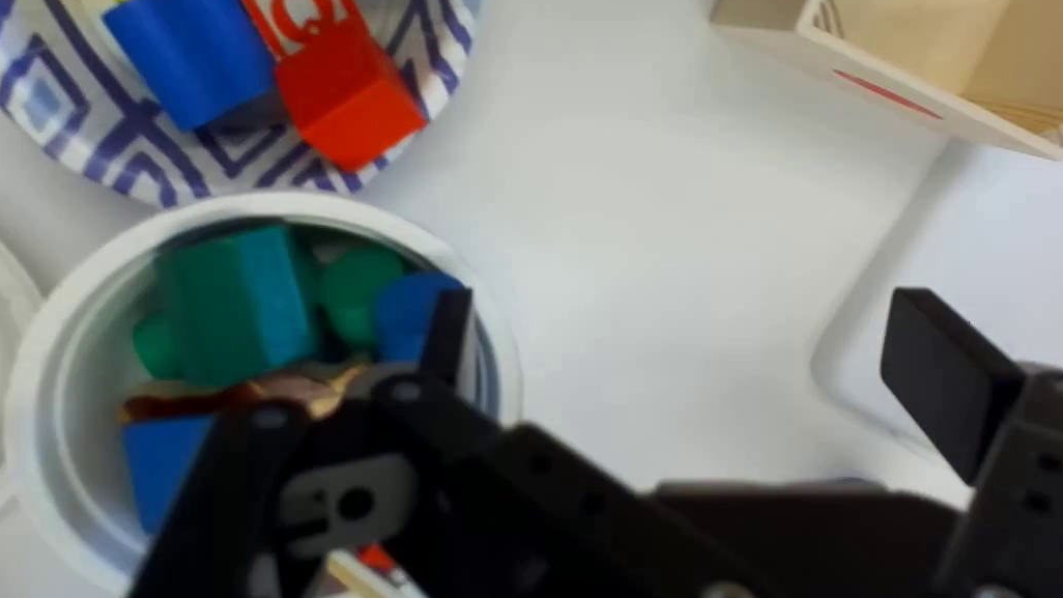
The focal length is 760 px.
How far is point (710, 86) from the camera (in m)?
0.31
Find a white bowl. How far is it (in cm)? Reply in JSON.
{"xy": [75, 374], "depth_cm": 23.1}
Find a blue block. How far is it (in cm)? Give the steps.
Position in the image: (180, 27)
Edge pixels: (142, 75), (249, 18)
Size in pixels = sqrt((249 - 142)^2 + (75 - 18)^2) = 121 px
Real size ≈ 3.5 cm
Depth = focal length * real size / size in pixels = 760 * 3.5 / 121 = 22.0 cm
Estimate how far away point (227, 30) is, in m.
0.23
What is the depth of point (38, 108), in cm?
21.8
